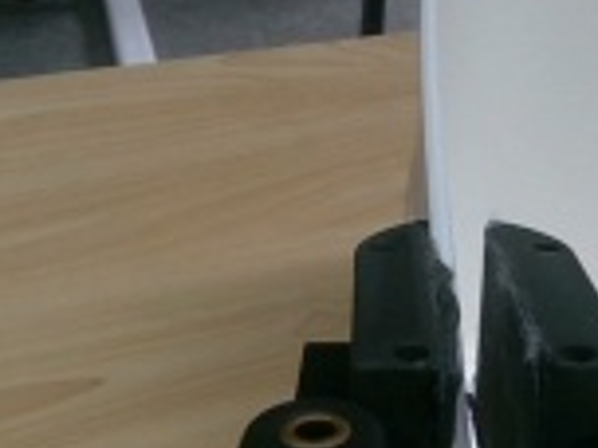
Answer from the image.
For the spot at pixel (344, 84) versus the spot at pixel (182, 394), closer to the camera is the spot at pixel (182, 394).
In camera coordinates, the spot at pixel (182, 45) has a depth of 1.657m.
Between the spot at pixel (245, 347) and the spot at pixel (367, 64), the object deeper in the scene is the spot at pixel (367, 64).
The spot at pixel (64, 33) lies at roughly 1.703m from the camera.
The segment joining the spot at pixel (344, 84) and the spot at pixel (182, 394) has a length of 0.199m.
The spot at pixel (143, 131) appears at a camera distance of 0.380m.
